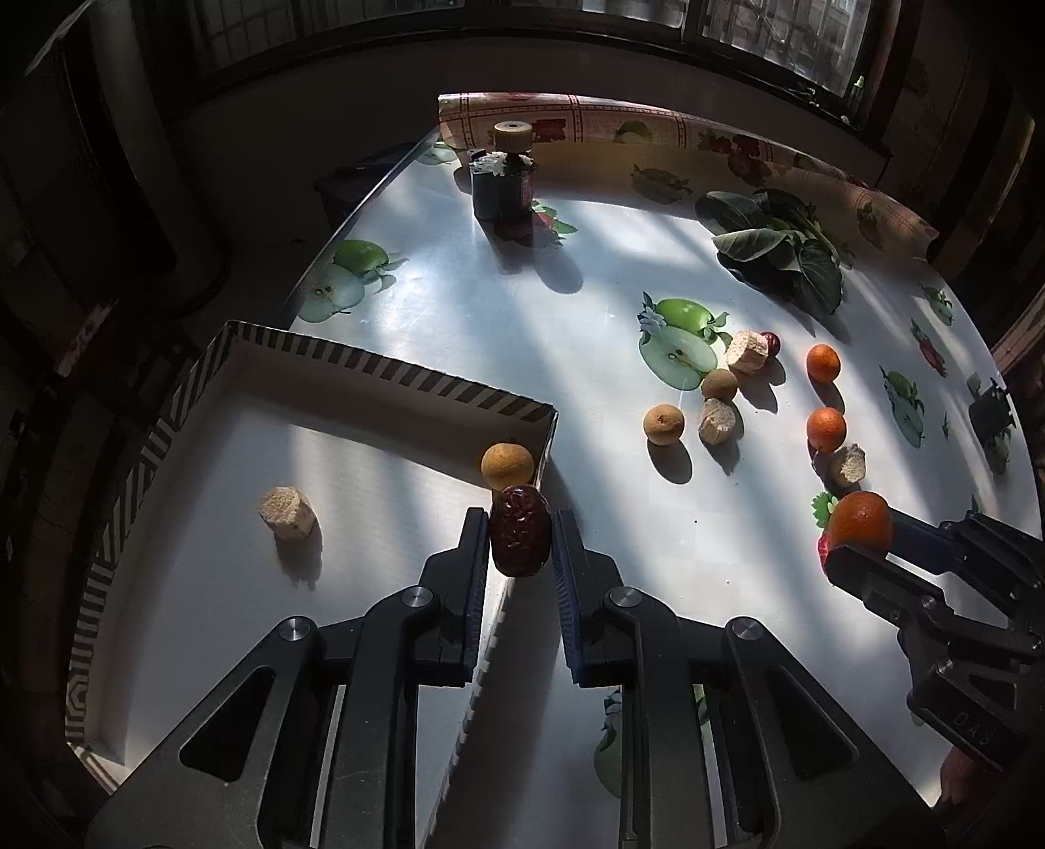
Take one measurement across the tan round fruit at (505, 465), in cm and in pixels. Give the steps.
True size ≈ 2.7 cm
Opposite edges: (481, 474), (532, 457)
Size in pixels = √((532 - 481)² + (474 - 457)²) = 54 px
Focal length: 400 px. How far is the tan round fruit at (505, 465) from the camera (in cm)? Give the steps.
Depth = focal length × true size / size in pixels = 400 × 2.7 / 54 = 20.0 cm
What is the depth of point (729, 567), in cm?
19.8
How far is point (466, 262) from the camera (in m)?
0.309
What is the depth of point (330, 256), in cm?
28.6
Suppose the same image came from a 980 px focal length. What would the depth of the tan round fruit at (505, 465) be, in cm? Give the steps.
Depth = focal length × true size / size in pixels = 980 × 2.7 / 54 = 49.0 cm
